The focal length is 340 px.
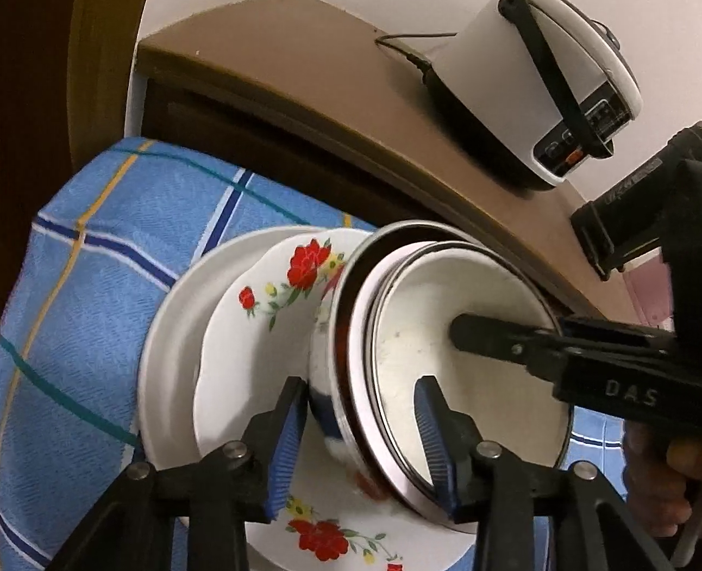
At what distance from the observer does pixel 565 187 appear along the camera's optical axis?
55.0 centimetres

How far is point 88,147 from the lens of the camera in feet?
0.56

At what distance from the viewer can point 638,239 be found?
336 millimetres

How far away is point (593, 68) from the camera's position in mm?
186

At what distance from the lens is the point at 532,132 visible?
258mm

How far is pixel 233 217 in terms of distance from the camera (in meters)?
0.19

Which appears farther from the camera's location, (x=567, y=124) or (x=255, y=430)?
(x=567, y=124)

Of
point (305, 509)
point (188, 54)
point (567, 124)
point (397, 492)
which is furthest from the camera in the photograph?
point (567, 124)

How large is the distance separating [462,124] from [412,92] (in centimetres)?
7.6

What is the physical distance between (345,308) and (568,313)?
0.38 m

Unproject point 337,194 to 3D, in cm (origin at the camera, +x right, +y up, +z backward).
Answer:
(-1.1, 7.6, -27.2)

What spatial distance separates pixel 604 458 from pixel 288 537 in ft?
1.39

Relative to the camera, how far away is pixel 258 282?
0.14 meters

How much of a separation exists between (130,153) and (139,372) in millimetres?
157

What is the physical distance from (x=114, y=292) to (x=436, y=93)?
0.34 m

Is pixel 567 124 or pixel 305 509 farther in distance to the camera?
pixel 567 124

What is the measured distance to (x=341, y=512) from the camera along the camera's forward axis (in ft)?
0.40

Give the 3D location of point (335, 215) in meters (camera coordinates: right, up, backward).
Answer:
(-0.011, 0.051, -0.239)

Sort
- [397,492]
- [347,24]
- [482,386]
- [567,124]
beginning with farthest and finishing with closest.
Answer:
[347,24] > [567,124] > [482,386] > [397,492]

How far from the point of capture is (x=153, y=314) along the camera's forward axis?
13.9 centimetres

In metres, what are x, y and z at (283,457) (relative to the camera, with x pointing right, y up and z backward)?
(-0.019, -0.047, -0.082)

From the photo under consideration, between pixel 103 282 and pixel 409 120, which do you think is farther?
pixel 409 120

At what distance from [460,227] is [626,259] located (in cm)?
31.4
